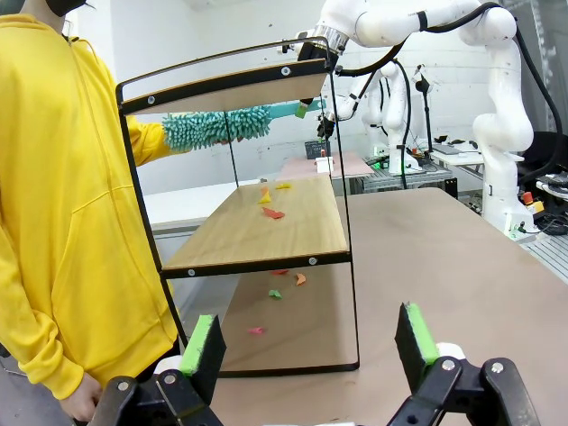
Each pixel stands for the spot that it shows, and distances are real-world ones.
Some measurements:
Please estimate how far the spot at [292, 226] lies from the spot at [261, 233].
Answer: 4 centimetres
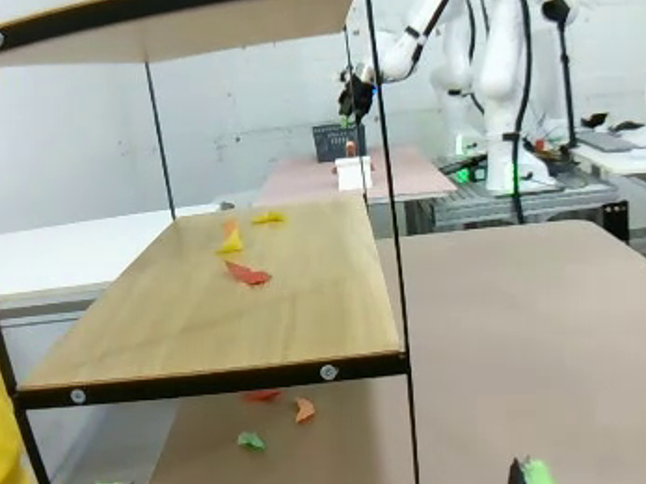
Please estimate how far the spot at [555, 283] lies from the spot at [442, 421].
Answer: 35 centimetres
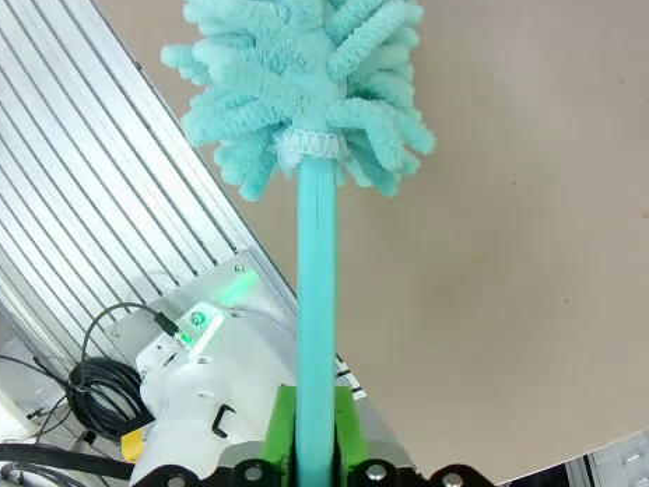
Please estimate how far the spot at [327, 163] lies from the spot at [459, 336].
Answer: 29 centimetres
